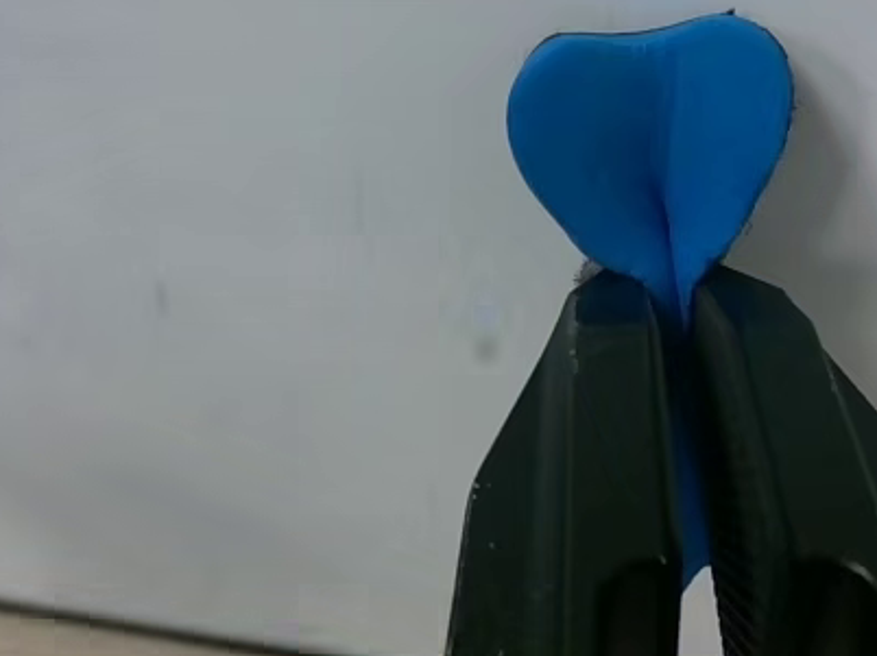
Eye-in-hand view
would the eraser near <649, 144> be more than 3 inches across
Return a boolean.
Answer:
false
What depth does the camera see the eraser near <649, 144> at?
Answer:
92 millimeters
